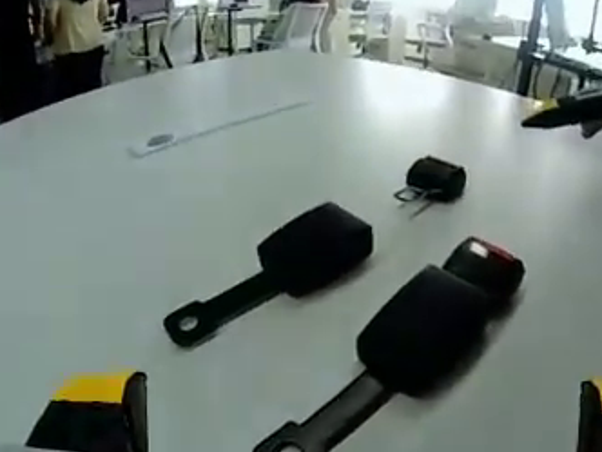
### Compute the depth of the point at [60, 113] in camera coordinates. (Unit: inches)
Approximately 26.1 in.

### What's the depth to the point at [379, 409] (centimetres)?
Approximately 18.0 cm.

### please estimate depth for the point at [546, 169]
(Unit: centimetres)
Approximately 39.6 cm.

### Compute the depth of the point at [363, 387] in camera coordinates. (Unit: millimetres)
Approximately 187 mm.

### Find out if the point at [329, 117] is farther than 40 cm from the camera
Yes.

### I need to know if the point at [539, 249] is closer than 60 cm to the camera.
Yes.

